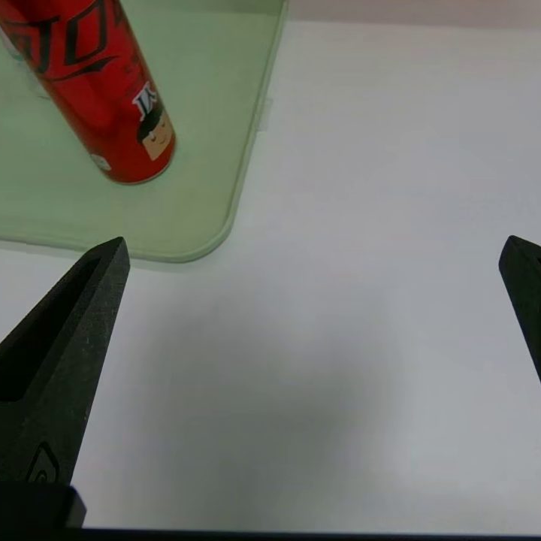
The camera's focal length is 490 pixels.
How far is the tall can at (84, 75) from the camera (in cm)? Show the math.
True span ≈ 5.3 cm
Edges: (52, 100), (135, 38)
Span in pixels = √((135 - 52)² + (100 - 38)²) = 104 px
Distance from the camera = focal length · true span / span in pixels = 490 · 5.3 / 104 = 25.0 cm
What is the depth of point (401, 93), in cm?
33.5
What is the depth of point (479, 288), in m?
0.271
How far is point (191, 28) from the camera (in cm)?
37.8
